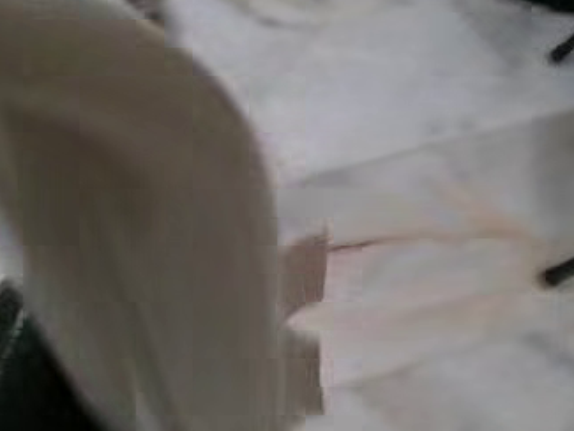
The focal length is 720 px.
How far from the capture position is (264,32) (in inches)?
45.10

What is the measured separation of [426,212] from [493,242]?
0.298 ft

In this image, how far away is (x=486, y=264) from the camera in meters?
0.853

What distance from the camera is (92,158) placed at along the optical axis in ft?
0.226

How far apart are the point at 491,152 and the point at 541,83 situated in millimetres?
154

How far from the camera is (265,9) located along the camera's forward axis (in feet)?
3.885

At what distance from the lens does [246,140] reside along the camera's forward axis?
80mm

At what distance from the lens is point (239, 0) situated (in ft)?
3.947

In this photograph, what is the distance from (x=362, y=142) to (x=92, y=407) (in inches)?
36.49

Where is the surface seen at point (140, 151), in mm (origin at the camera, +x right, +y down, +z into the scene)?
(-14, -6, 70)

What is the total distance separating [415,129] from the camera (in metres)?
0.985

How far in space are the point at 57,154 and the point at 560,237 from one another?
0.872 m

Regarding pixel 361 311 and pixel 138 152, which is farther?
pixel 361 311

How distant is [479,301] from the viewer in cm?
82.7

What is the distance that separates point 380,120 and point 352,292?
0.275 metres

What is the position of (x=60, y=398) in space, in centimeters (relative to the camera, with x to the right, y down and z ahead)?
(-2.0, 1.7, 6.4)

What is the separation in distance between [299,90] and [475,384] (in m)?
0.499

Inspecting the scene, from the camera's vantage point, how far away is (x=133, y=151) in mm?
70

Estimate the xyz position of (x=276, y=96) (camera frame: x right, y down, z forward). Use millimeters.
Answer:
(-13, -171, 1052)
